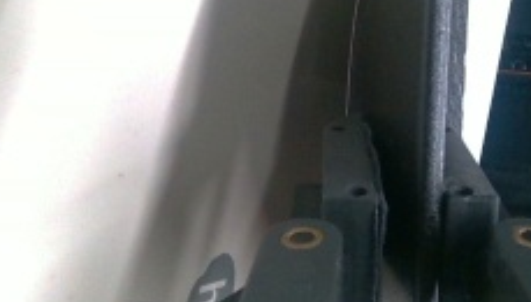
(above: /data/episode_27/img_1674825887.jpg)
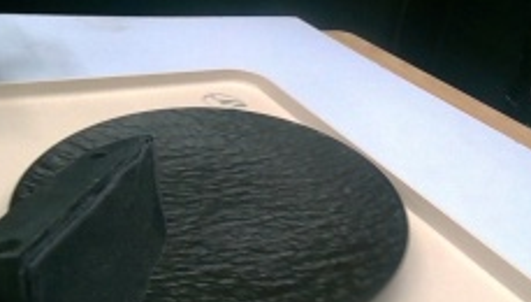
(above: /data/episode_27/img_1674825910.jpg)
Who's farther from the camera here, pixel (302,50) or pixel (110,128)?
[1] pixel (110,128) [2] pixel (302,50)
2
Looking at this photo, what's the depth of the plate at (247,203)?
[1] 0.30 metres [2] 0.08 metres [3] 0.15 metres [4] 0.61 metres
1
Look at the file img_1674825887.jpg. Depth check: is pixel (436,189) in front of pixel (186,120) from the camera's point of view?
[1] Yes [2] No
1
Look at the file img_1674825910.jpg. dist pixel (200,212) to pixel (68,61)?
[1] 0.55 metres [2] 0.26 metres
2
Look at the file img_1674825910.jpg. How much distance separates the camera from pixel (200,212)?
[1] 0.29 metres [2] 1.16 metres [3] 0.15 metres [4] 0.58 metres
1
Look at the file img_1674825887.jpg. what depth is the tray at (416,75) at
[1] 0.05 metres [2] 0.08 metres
2
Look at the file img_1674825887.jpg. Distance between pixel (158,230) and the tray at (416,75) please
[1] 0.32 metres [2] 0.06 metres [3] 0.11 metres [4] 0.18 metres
2
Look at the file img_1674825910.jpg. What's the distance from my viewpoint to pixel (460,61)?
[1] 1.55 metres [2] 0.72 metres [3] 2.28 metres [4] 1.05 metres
1
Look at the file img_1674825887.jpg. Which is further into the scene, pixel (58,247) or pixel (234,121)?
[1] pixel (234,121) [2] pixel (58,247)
1
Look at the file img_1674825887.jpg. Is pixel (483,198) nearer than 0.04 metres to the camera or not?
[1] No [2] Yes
1
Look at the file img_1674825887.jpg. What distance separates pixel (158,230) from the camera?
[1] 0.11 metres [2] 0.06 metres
1
